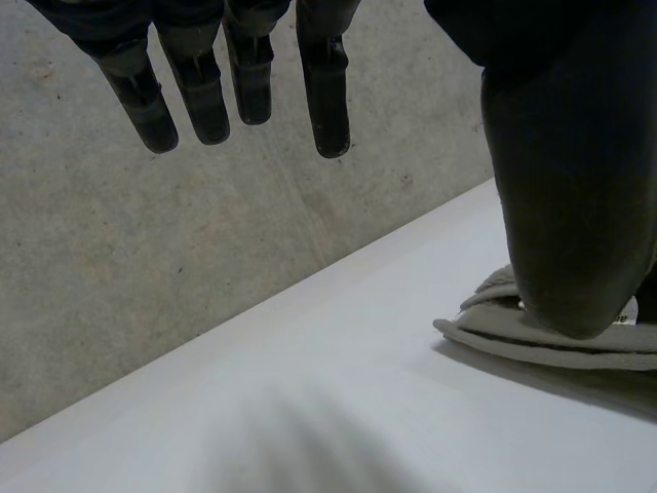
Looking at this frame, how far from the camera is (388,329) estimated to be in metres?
0.361

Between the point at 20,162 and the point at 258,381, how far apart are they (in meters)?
0.423

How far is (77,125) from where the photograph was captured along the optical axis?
1.736ft

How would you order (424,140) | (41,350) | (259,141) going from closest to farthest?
(41,350) → (259,141) → (424,140)

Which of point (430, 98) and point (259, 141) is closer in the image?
point (259, 141)

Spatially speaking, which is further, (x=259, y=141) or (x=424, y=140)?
(x=424, y=140)

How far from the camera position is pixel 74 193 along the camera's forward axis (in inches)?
20.86

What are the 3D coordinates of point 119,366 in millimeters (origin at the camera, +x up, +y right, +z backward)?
(-161, -290, -554)

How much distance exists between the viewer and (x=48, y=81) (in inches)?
20.26

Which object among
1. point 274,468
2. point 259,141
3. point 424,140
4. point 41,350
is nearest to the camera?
point 274,468

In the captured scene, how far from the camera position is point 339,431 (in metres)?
0.250

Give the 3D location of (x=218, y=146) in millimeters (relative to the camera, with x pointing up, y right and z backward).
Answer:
(156, -167, -604)

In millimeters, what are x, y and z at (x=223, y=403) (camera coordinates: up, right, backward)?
(-134, -93, -350)

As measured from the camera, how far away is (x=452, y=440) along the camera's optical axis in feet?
0.684

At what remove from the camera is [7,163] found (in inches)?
19.66

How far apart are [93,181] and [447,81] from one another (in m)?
0.637

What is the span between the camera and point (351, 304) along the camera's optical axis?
0.455 meters

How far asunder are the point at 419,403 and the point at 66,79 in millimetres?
580

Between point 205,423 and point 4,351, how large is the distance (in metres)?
0.354

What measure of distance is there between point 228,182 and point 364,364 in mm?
395

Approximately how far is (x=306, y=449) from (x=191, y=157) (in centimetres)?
46.8

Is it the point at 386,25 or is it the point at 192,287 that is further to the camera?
the point at 386,25

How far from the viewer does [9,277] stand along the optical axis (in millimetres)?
503
